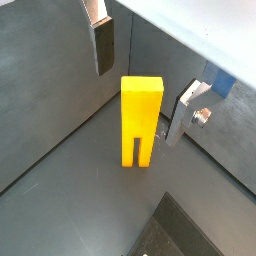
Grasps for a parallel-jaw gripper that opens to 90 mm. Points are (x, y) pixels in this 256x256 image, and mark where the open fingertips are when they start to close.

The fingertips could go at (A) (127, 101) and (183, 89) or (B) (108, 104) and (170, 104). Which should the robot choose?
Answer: B

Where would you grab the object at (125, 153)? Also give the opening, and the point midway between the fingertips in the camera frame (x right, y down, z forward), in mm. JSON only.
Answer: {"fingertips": [[110, 108], [169, 106]], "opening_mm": 81, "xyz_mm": [21, -22, 217]}

